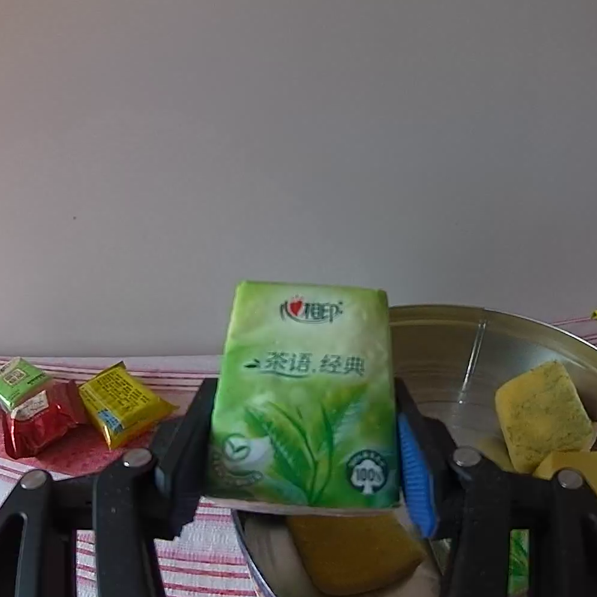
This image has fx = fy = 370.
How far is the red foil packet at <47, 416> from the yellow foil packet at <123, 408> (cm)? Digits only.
5.9
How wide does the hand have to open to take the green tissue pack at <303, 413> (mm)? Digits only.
50
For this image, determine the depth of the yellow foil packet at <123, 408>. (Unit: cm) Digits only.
23.3
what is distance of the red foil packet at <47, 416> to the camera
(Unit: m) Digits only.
0.201
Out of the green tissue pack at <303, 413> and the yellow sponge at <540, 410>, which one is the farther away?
yellow sponge
